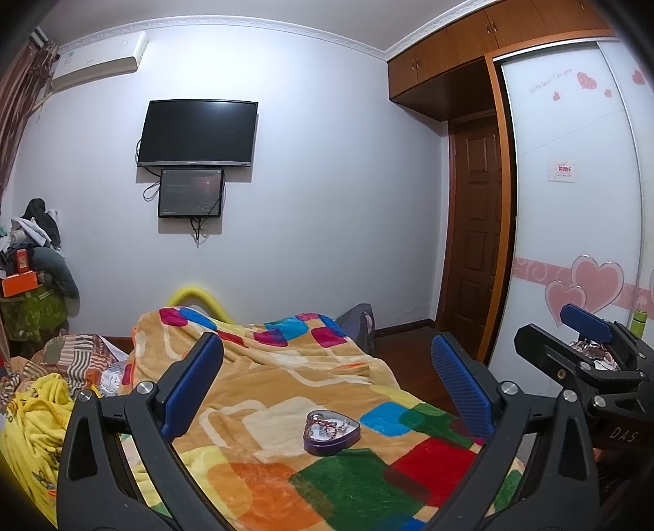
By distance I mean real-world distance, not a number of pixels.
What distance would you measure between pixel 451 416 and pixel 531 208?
1.015m

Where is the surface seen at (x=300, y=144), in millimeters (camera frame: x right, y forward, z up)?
(-176, 1514, 777)

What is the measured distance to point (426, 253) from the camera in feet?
6.977

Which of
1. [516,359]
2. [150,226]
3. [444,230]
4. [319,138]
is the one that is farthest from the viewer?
[444,230]

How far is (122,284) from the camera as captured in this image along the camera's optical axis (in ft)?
3.884

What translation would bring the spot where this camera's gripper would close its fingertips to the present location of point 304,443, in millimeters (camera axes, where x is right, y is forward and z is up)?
(-38, 207, -265)

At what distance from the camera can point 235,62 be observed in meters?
1.207

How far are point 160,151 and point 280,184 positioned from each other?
79.1cm

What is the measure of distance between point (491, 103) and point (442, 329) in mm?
2016

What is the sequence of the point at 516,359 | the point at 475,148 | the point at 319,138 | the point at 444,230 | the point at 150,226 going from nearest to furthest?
the point at 516,359, the point at 150,226, the point at 319,138, the point at 475,148, the point at 444,230

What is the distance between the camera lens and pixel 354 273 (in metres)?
1.843

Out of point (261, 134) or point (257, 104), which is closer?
point (257, 104)

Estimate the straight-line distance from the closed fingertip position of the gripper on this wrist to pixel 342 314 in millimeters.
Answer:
1770

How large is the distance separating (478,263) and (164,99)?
2.568m

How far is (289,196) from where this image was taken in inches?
61.03

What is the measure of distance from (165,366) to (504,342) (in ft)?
4.733

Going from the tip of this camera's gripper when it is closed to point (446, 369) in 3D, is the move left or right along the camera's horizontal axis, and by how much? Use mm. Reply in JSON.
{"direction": "right", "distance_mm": 52}

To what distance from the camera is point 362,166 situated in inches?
67.75

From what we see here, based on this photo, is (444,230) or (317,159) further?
(444,230)

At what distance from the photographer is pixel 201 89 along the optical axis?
1.172m

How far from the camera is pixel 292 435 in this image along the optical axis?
373 millimetres

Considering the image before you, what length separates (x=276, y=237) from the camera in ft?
5.125

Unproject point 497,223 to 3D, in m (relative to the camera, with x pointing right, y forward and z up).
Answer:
(1.291, 1.577, 0.299)

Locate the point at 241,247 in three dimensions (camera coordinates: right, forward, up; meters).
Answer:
(-0.529, 1.485, 0.094)

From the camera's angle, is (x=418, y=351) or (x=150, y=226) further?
(x=418, y=351)

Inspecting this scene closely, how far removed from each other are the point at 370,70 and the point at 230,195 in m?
1.518

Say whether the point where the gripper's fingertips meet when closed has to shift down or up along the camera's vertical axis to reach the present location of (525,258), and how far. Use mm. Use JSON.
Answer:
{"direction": "up", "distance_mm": 55}
